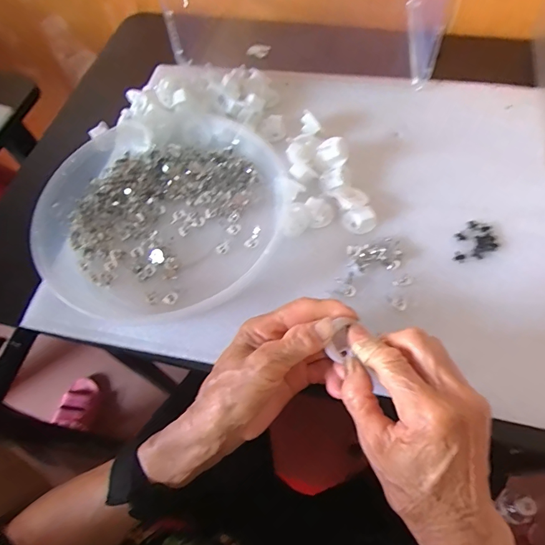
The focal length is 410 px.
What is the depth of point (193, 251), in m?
0.370
